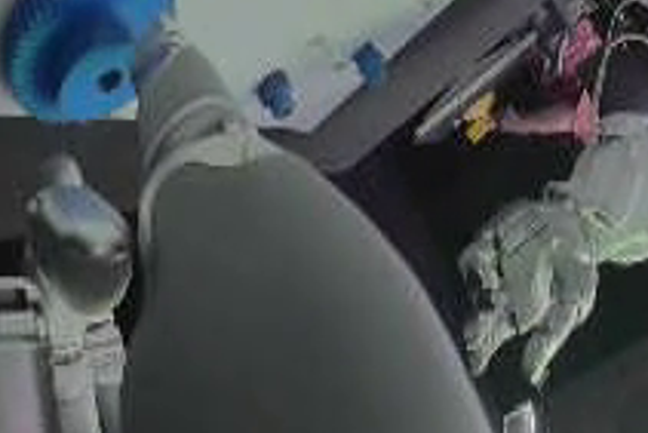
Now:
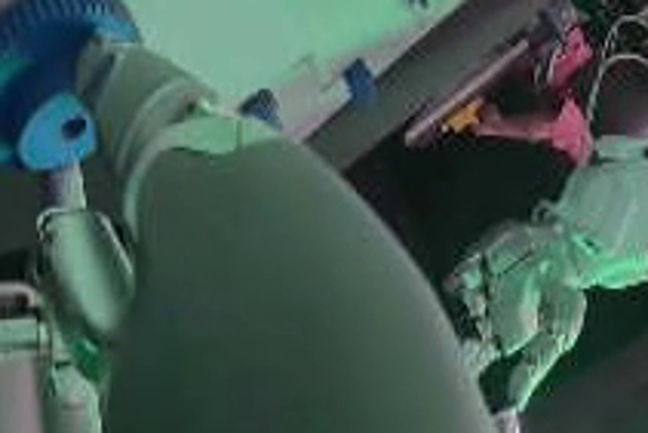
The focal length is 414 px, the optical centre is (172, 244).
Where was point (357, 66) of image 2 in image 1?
[368, 48]
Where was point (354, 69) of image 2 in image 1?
[365, 51]
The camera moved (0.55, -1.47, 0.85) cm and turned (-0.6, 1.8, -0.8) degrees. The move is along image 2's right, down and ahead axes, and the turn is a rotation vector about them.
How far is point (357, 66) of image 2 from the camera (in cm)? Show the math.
Same point in image 1: (368, 48)
Lens distortion: too large to triangulate
Depth by eye ≈ 27.1 cm
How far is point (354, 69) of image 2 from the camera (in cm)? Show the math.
Same point in image 1: (365, 51)
Lens distortion: too large to triangulate
Depth by eye ≈ 27.2 cm
